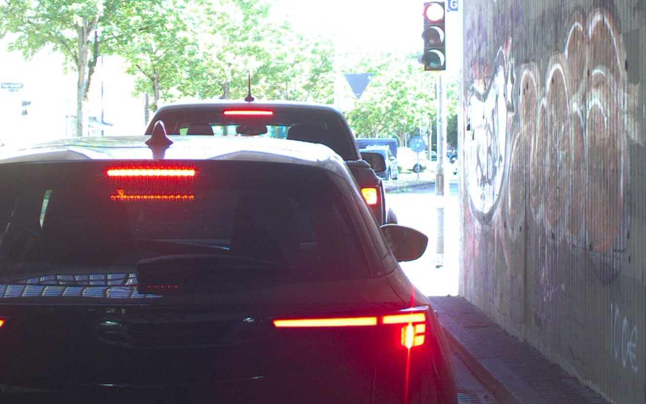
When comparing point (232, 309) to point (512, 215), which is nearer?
point (232, 309)

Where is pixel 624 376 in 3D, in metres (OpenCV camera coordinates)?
(1.63, 0.94, 9.05)

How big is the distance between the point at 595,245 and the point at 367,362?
5.65 meters

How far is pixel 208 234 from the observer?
4.73 m

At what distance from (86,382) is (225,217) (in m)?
0.75

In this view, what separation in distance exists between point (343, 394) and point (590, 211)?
5.88 m

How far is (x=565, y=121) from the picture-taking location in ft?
35.7

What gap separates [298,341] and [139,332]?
42cm

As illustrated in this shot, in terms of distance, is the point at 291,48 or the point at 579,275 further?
the point at 291,48

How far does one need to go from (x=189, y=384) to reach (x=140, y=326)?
0.20 meters

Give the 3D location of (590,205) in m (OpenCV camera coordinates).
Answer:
(1.61, 0.02, 10.08)

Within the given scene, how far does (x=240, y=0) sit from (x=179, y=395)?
6308 cm

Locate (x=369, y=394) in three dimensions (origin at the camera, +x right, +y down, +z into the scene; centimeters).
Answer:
(12, 50, 441)

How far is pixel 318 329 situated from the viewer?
4318 mm

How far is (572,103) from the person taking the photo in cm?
1066

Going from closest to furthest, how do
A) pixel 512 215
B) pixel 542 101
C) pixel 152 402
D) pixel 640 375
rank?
pixel 152 402 < pixel 640 375 < pixel 542 101 < pixel 512 215

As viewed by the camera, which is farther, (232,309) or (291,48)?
(291,48)

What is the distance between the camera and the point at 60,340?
4.29 m

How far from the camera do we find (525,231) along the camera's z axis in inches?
494

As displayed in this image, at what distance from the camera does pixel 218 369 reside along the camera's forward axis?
4283 mm

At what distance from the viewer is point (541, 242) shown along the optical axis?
11.9 m

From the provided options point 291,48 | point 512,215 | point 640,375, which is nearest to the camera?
point 640,375

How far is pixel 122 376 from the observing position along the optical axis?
424 cm
